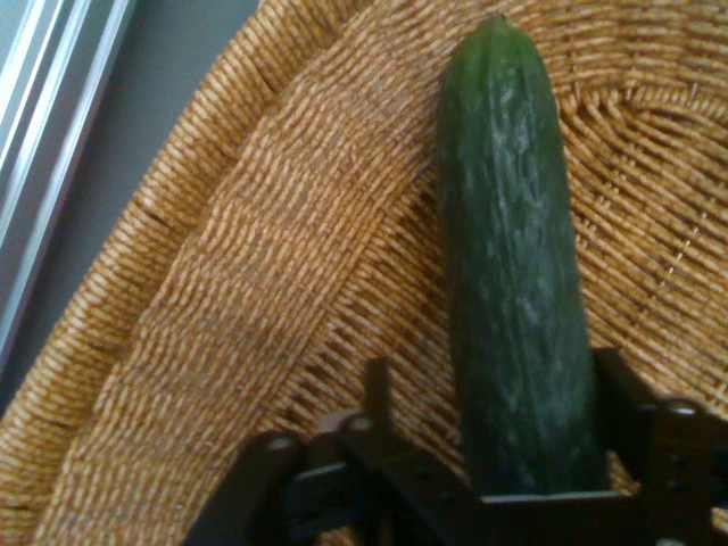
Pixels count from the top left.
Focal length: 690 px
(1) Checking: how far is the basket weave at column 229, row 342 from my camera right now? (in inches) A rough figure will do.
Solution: approximately 9 inches
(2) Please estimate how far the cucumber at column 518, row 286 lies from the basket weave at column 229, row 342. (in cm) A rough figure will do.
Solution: approximately 10 centimetres
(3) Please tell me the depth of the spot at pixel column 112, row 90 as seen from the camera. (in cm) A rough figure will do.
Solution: approximately 41 centimetres
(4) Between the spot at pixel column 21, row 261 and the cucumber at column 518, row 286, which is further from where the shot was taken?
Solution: the spot at pixel column 21, row 261
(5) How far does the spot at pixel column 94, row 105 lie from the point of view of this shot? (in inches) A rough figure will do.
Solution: approximately 16 inches
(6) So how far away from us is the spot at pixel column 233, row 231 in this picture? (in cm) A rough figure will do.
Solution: approximately 22 centimetres
